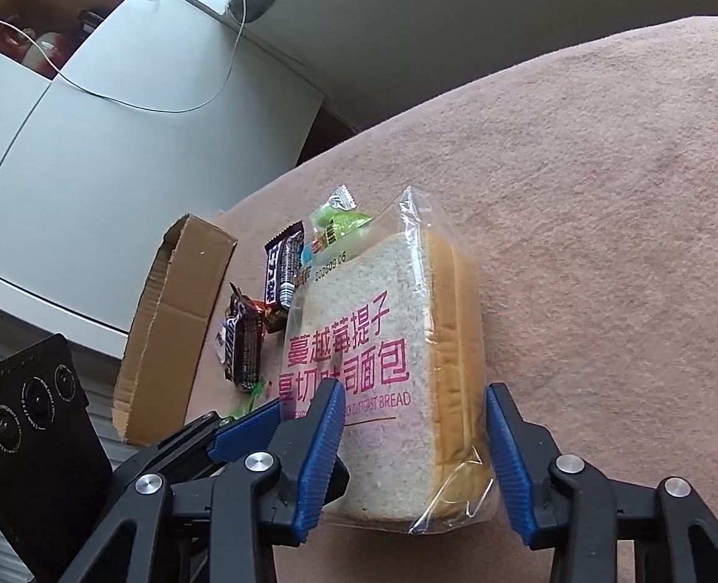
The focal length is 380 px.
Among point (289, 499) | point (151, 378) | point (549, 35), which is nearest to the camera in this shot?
point (289, 499)

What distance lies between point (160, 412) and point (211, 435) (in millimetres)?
225

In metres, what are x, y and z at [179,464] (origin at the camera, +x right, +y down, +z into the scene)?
(-0.088, 0.081, 0.154)

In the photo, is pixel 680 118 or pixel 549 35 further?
pixel 549 35

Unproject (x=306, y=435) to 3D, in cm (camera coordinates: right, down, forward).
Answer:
(-1.4, 3.5, 8.8)

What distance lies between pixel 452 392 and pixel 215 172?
0.652 meters

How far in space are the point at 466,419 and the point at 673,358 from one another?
71 mm

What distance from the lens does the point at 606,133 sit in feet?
0.421

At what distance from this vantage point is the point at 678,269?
9.3 centimetres

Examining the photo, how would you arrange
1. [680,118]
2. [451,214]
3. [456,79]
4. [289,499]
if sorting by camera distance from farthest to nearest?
[456,79], [451,214], [680,118], [289,499]

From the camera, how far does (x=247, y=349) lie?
0.257 meters

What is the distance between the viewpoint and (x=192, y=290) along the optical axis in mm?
374

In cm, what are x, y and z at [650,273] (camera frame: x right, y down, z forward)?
(9.8, -0.7, 10.1)

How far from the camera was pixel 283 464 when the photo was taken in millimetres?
77

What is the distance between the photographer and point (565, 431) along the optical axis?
4.21 inches

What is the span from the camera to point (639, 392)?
0.302 feet

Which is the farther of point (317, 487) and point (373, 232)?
point (373, 232)

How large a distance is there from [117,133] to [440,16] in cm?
57.9

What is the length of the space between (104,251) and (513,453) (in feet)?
1.998

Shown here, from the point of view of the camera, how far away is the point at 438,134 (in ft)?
0.698

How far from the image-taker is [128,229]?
0.519 m

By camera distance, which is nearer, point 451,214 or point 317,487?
point 317,487

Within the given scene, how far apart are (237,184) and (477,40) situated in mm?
507
